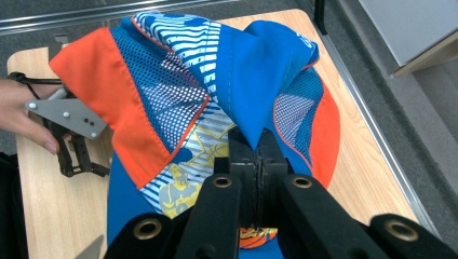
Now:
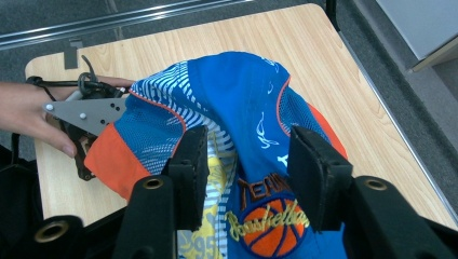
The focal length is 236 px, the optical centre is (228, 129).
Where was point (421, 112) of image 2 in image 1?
[400, 116]
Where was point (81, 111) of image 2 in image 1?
[64, 110]
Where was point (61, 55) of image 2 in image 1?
[45, 50]
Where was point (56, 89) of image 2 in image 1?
[40, 86]
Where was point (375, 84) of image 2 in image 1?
[358, 88]
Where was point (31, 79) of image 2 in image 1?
[14, 75]
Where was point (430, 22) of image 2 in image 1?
[411, 30]
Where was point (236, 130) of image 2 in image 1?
moved
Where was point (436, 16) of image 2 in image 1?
[417, 25]
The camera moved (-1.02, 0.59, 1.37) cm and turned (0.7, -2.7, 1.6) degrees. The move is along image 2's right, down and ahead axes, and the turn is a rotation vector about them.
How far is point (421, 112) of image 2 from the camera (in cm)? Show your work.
Same point in image 1: (400, 116)
Lens distortion: small
With the camera's turn undone = (400, 116) rotated by (-0.7, 2.7, -1.6) degrees = (417, 113)
Shift in x = 417 − 421 = -4 px, too small to triangulate
Depth by eye ≈ 118.6 cm
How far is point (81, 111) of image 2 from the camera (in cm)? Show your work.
Same point in image 1: (64, 110)
Lens distortion: small
With the camera's turn undone = (64, 110) rotated by (-0.7, 2.7, -1.6) degrees = (80, 118)
Shift in y = 118 − 111 = 7 px, too small to triangulate
Depth by eye ≈ 23.9 cm
